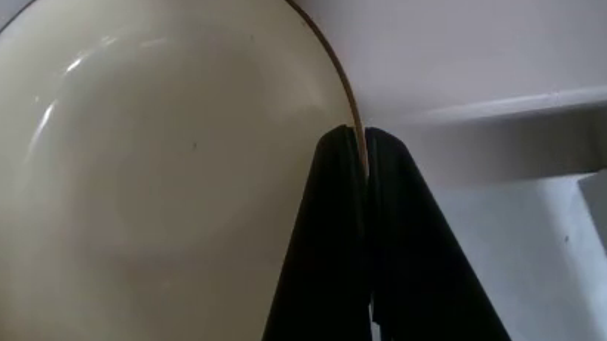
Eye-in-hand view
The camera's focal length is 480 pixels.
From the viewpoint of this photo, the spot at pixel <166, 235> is seven inches away.
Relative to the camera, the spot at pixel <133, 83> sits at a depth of seven inches.
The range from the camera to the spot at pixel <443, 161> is eighteen inches.
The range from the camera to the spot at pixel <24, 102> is seven inches.
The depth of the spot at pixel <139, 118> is seven inches.
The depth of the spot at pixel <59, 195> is seven inches.
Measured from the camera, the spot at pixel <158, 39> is seven inches away.
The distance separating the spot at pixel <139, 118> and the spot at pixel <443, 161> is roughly fourteen inches.
